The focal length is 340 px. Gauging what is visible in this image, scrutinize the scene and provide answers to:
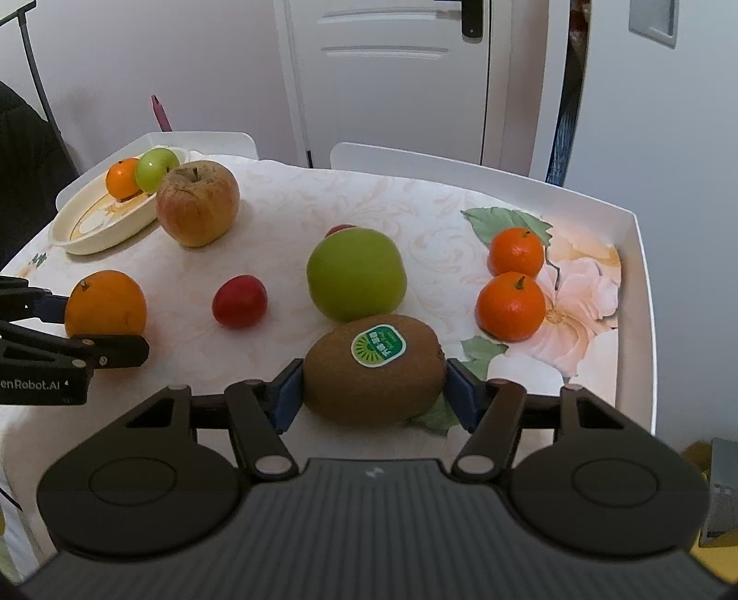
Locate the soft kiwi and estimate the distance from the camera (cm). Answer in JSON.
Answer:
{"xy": [375, 366], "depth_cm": 11.8}

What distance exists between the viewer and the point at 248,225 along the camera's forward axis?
0.28 m

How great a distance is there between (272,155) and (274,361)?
135.2cm

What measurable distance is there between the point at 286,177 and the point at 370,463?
0.32 metres

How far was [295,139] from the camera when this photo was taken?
4.631 ft

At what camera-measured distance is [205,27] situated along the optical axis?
79.8 centimetres

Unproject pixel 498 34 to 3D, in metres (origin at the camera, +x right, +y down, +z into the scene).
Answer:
(0.371, -0.737, 0.772)

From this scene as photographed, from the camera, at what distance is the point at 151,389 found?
0.17 meters

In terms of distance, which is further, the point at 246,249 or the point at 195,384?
the point at 246,249

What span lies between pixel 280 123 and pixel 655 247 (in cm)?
140.5

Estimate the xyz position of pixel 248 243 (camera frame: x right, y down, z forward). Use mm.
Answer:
(-98, -32, 259)

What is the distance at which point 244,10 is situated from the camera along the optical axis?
885 millimetres

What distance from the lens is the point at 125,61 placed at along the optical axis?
0.62 metres

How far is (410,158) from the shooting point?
0.904ft

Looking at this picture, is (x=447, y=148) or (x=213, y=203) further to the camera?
(x=447, y=148)

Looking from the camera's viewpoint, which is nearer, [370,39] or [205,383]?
[205,383]

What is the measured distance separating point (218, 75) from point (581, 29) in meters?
1.15

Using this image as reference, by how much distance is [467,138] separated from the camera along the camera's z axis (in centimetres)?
107.8
